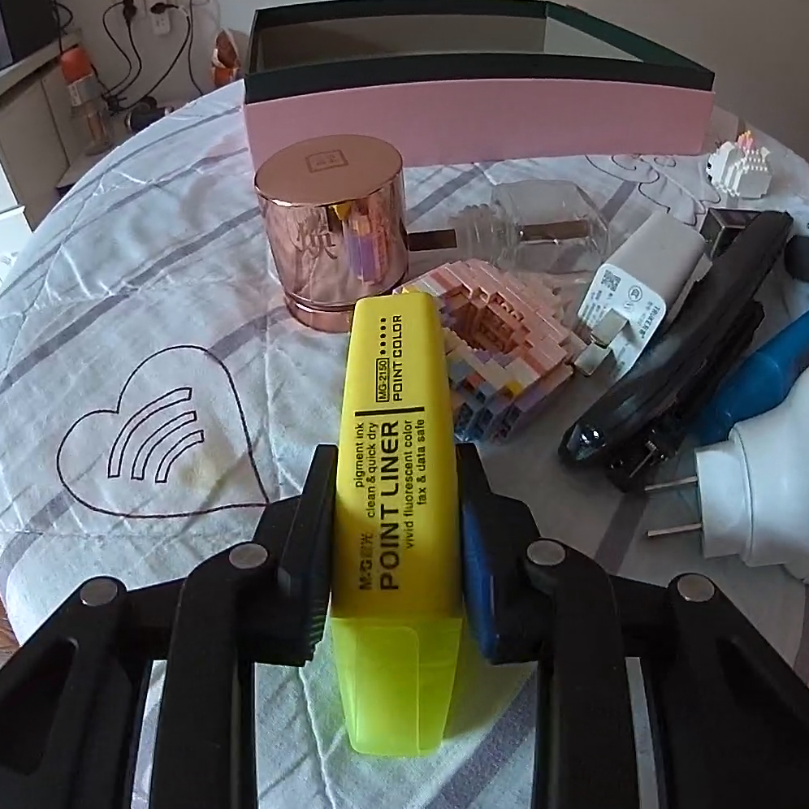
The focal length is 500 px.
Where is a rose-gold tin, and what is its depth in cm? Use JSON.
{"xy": [334, 226], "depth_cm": 14.1}
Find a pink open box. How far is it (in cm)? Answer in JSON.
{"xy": [474, 109], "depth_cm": 23.1}
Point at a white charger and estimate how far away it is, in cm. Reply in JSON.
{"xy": [637, 283], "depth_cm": 12.4}
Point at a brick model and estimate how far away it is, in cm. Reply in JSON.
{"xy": [500, 356], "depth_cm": 12.7}
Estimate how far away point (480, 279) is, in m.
0.144
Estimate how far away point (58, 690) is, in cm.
4.4
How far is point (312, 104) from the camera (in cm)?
21.3
